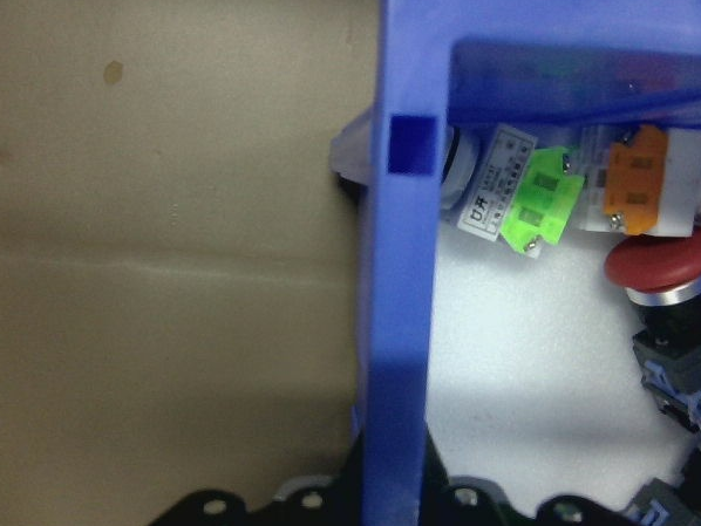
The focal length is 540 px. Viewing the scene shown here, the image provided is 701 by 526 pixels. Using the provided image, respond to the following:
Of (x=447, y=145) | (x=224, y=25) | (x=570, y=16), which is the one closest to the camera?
(x=570, y=16)

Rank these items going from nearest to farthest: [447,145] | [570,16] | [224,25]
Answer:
[570,16], [447,145], [224,25]

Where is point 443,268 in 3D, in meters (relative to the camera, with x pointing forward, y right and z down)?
(0.222, 0.038, 0.002)

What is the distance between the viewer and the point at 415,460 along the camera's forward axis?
104 mm

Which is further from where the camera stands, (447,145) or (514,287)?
(514,287)

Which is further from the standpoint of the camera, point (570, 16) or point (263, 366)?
point (263, 366)

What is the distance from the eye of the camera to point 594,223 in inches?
7.65

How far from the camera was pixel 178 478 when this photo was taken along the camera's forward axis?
0.818ft

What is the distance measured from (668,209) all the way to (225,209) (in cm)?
17.1

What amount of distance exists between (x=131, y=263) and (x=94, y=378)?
0.180ft

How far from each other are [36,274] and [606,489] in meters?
0.267

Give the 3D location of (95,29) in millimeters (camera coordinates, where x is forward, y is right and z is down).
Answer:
(220, -104, -95)

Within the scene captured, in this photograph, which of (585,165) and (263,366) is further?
(263,366)

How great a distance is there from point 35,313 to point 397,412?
0.642 feet

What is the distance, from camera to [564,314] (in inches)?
9.07

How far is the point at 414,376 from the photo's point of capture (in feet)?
0.328

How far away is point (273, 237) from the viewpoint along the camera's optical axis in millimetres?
237

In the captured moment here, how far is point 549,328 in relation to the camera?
0.231 m

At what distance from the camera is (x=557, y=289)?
22.8 centimetres

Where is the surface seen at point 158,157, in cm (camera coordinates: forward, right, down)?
(22.9, -8.1, -4.5)

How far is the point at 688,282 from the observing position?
19.1 cm

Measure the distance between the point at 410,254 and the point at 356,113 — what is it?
0.151 meters

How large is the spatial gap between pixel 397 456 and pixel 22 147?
0.677ft
